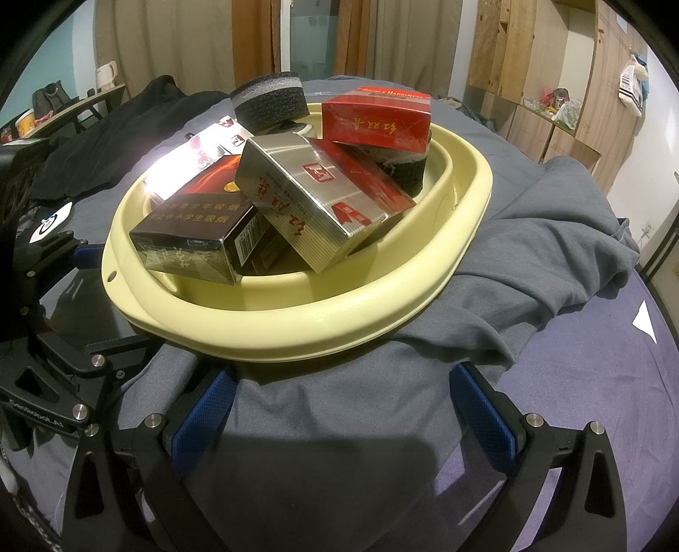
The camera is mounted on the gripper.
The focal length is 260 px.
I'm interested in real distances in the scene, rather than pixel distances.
Find the distance between the spot at pixel (540, 316) and the spot at pixel (225, 305). Roughly is fine. -> 16 centimeters
whats closer to the camera the spot at pixel (213, 87) or the spot at pixel (339, 426) -> The spot at pixel (339, 426)
What's the camera depth reading for the spot at pixel (540, 316)? Roughly is fine. -> 11 centimeters
Can you see whether the spot at pixel (310, 87) or the spot at pixel (225, 305) is farther from the camera? -> The spot at pixel (310, 87)
Report the depth value at the spot at pixel (312, 497). Roughly is fine. -> 8 centimeters
What's the distance from my viewpoint to the spot at pixel (291, 463)? Roughly is fine. -> 9 centimeters
